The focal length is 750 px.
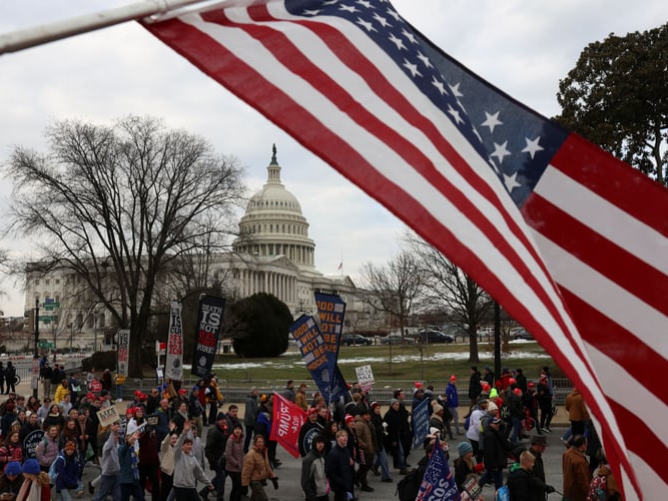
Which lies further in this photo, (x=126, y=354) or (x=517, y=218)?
(x=126, y=354)

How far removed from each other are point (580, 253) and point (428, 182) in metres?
1.00

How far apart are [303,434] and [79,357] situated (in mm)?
63014

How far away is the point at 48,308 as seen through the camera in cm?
3101

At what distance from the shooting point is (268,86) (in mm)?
3861

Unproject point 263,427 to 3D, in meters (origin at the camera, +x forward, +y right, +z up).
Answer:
(15.17, -1.43, -3.60)

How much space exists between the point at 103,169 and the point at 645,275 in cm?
3636

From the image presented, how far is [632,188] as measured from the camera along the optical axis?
4.12 m

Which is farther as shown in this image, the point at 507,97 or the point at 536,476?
the point at 536,476

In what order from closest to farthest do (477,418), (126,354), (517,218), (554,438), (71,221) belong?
1. (517,218)
2. (477,418)
3. (554,438)
4. (126,354)
5. (71,221)

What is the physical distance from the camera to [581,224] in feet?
13.8

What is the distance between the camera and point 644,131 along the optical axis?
90.3ft

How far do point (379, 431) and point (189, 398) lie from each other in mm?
6307

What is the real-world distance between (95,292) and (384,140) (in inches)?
1407

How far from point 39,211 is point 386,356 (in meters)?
30.6

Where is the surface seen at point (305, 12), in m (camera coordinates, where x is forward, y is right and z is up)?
(4.47, -0.17, 1.43)

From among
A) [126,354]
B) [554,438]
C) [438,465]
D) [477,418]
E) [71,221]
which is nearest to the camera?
[438,465]

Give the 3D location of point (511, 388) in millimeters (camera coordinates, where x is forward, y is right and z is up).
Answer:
(18712, 4416, -3433)

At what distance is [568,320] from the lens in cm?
367

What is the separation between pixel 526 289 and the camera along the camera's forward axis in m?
3.51

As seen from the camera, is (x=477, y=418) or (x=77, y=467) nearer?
(x=77, y=467)

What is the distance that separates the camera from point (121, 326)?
1577 inches

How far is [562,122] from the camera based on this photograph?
96.7 ft
